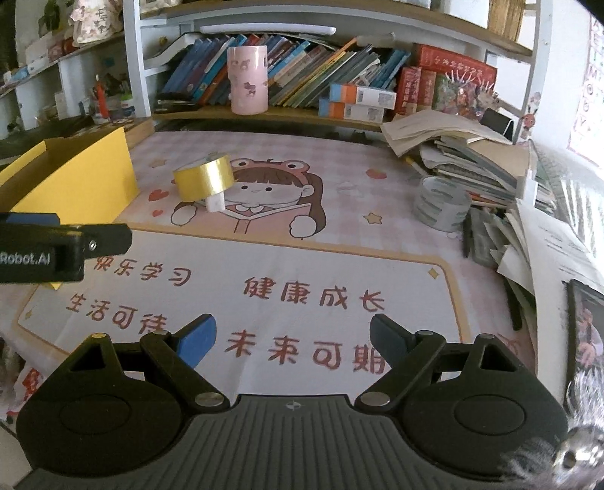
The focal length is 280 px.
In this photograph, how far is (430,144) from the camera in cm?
42.2

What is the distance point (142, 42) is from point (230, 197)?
1.865ft

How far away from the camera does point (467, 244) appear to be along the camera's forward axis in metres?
0.322

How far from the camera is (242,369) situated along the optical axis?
21.1 centimetres

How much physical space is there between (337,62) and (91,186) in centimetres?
55.8

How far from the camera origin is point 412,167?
49.4 centimetres

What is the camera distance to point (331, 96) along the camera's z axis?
535 millimetres

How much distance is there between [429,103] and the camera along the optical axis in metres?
0.589

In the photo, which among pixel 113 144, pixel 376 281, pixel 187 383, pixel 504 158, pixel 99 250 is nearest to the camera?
pixel 187 383

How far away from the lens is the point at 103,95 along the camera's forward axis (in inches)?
22.64

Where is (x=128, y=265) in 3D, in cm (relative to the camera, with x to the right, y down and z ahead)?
(-18.8, 1.7, 28.7)

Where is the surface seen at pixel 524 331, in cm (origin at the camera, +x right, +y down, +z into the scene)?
(26.2, 9.1, 22.6)

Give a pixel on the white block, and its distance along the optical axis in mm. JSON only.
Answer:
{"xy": [215, 202], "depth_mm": 356}

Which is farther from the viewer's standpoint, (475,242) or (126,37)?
(126,37)

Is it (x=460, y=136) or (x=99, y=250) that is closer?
(x=99, y=250)

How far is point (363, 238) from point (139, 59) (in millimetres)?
667

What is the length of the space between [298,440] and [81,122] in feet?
3.200

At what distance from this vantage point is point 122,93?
721 mm
